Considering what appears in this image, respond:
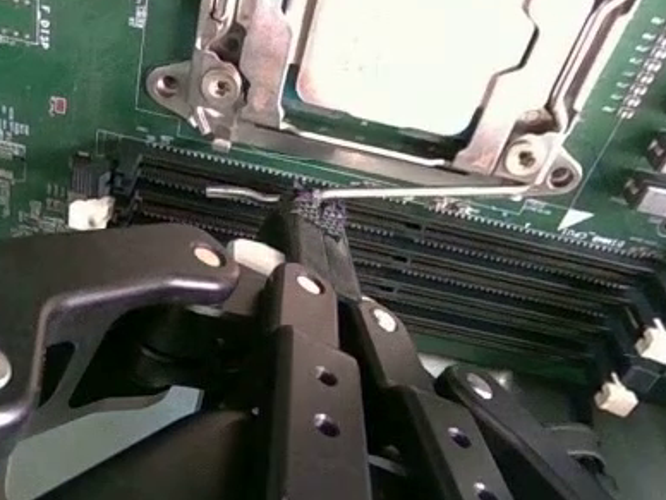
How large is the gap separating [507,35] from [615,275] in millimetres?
74

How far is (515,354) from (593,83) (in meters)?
0.08

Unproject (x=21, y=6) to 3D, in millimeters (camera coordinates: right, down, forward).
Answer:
(-68, -54, 143)

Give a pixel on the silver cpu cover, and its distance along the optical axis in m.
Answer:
(227, 28), 0.141 m

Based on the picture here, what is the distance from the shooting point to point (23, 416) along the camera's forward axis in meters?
0.07

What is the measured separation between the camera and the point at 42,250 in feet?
0.29

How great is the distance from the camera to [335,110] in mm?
153

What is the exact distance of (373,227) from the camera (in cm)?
17.4

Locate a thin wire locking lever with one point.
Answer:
(424, 193)

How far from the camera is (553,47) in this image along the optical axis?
0.471ft

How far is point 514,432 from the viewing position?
0.367 feet

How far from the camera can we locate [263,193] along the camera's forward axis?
168 millimetres

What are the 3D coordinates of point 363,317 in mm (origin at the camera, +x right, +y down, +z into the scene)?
(5, 12, 125)

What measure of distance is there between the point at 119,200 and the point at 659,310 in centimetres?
13.5

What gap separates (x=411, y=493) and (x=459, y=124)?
8.7 cm

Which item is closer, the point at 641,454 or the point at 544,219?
the point at 544,219

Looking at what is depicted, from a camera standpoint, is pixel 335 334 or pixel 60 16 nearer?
pixel 335 334

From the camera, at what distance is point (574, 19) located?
0.14 m

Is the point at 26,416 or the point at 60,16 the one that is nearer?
the point at 26,416
